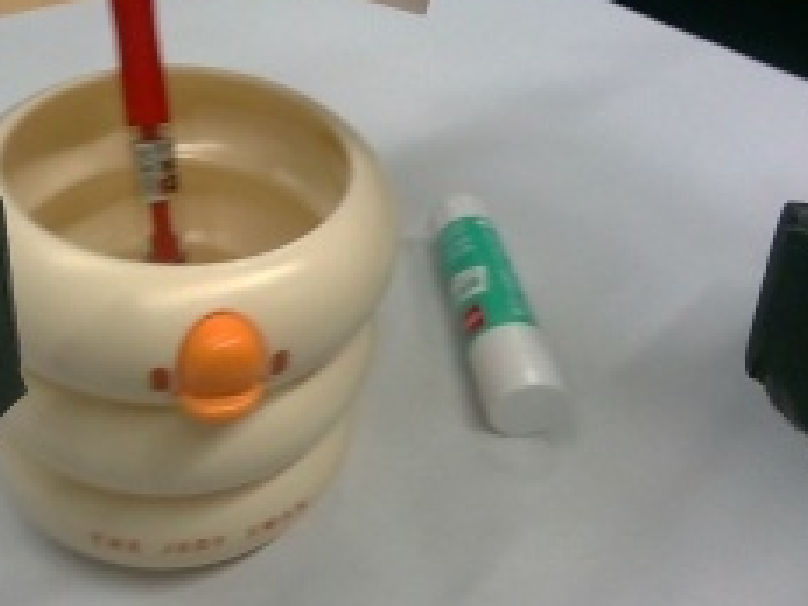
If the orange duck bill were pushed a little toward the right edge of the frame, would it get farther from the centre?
no
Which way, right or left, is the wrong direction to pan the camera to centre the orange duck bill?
right
